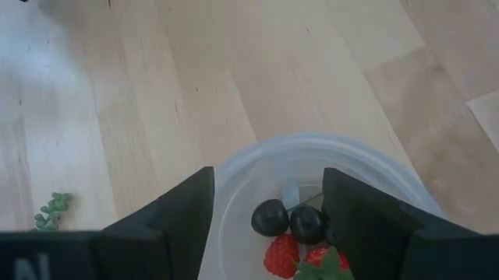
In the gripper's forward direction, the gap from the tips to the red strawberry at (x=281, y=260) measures 2.5 centimetres.
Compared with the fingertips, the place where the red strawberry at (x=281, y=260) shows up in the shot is lower.
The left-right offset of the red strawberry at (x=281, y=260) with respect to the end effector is 1.0 centimetres to the right.
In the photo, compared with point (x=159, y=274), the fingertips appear higher.
